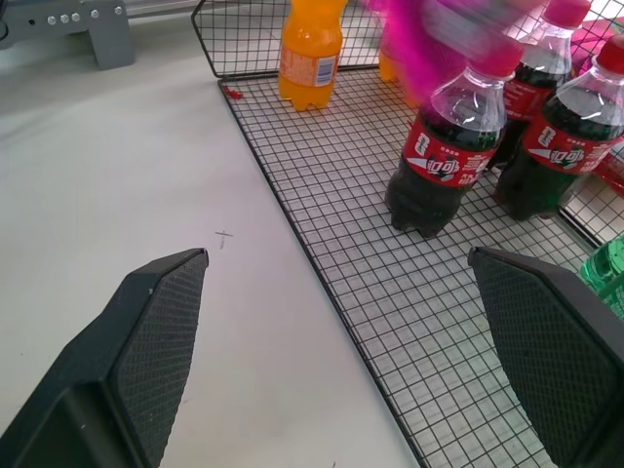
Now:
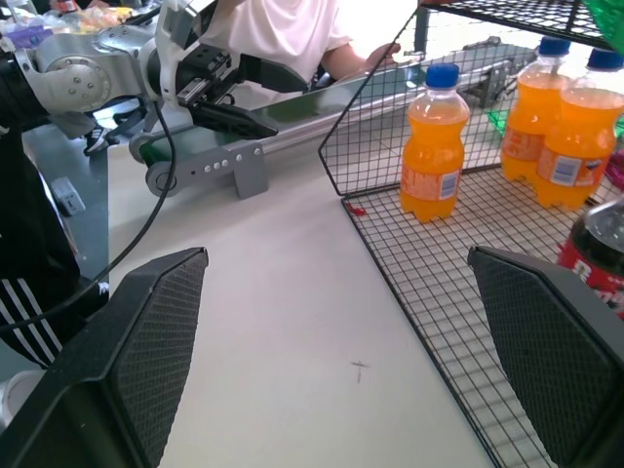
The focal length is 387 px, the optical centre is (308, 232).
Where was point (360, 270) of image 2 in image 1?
[231, 150]
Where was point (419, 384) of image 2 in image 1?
[280, 251]
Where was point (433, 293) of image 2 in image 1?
[301, 175]
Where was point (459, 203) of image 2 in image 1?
[336, 96]
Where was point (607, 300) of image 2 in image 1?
[440, 171]
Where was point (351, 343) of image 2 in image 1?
[217, 216]
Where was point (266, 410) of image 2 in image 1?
[124, 277]
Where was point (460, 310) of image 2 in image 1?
[324, 190]
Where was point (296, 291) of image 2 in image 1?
[162, 167]
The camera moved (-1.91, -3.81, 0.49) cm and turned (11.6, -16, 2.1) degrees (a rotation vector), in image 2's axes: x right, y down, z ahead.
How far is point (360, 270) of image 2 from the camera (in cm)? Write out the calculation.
In image 1: (231, 150)
Lens distortion: small
Without the rotation = (231, 150) rotated by (-11.6, 16, -2.1) degrees = (340, 231)
Parallax in y = 231 - 270 = -39 px
Pixels from centre = 231 - 232 = -1 px
Depth = (focal length × move down - pixels from centre × move ahead) / parallax = (387 × (-3.81) - (-1) × 0.49) / (-39) = (-1474.47 - (-0.49)) / (-39) = -1473.98 / (-39) = 37.8 cm
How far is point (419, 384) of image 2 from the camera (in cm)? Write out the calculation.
In image 1: (280, 251)
Lens distortion: small
Without the rotation = (280, 251) rotated by (-11.6, 16, -2.1) degrees = (393, 332)
Parallax in y = 332 - 384 = -52 px
Pixels from centre = 332 - 232 = 100 px
Depth = (focal length × move down - pixels from centre × move ahead) / parallax = (387 × (-3.81) - 100 × 0.49) / (-52) = (-1474.47 - 49) / (-52) = -1523.47 / (-52) = 29.3 cm
